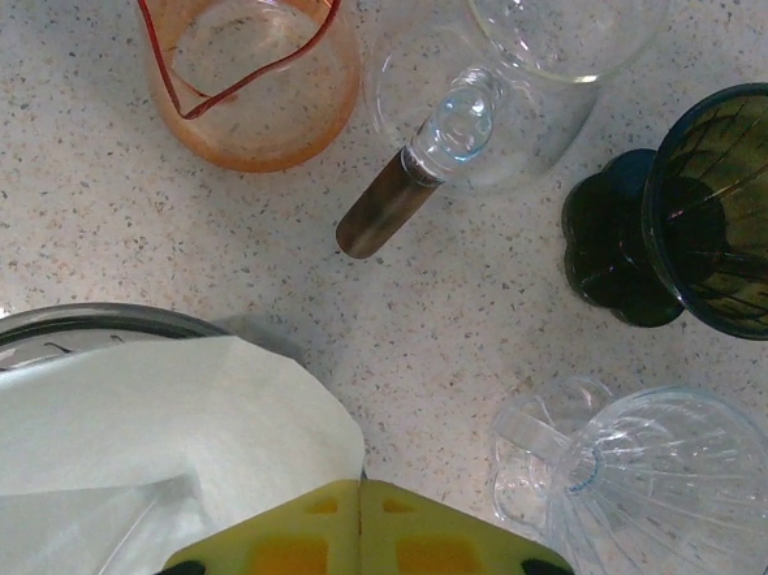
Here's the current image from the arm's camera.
How much more forward travel do the fingers need to be level with the brown handle at (384, 215)? Give it in m. A rough figure will do. Roughly 0.14 m.
Would the hand remain short of the dark green dripper at (697, 215) following a 0.079 m forward move along its axis? Reply YES or NO. YES.
lateral offset of the brown handle at (384, 215) from the gripper fingers? Give it in m. A rough figure will do. Right: 0.01 m.
How far is the dark green dripper at (697, 215) laterally from where the fingertips are? Give it in m. A rough figure will do. Right: 0.18 m.
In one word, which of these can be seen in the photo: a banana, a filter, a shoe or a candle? Filter
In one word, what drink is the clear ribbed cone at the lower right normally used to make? Coffee
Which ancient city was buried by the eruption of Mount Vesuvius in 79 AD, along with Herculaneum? Pompeii was buried along with Herculaneum when Mount Vesuvius erupted in 79 AD.
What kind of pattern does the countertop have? Small scattered speckles
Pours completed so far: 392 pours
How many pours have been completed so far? 392 pours have been completed so far.
